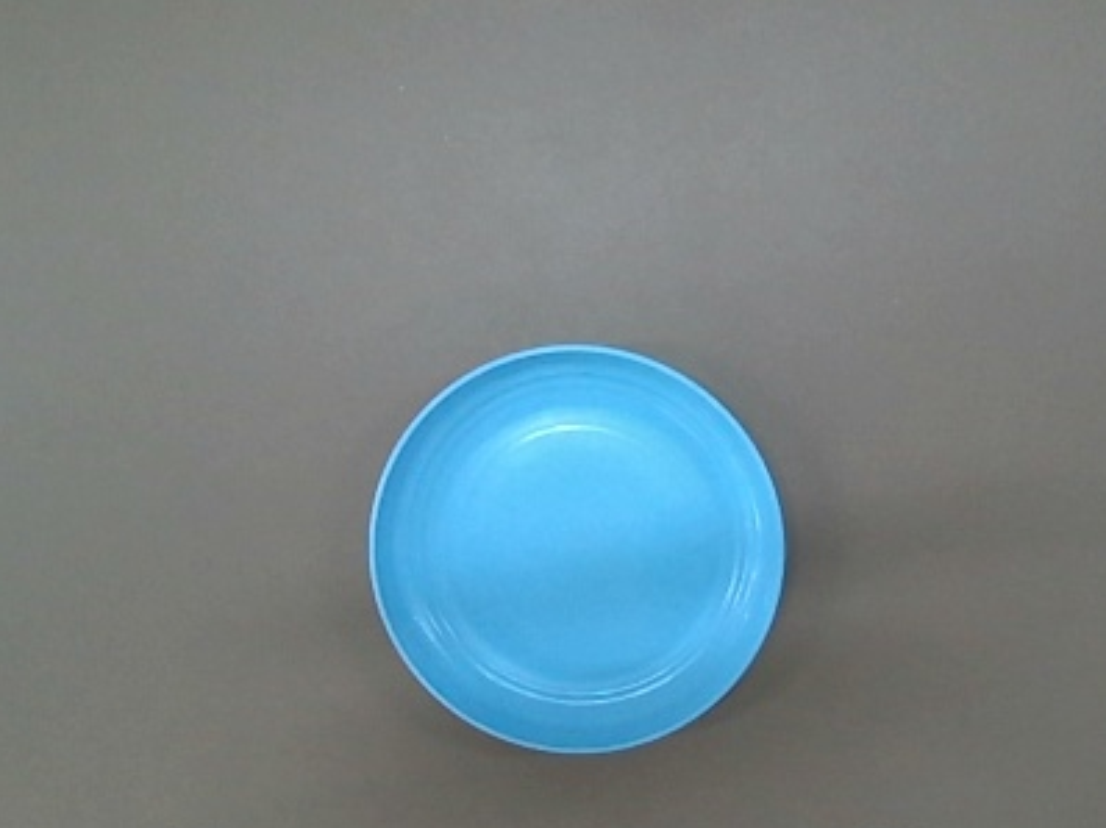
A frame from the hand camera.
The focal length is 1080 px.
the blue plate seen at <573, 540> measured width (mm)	196
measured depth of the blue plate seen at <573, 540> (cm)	53.1
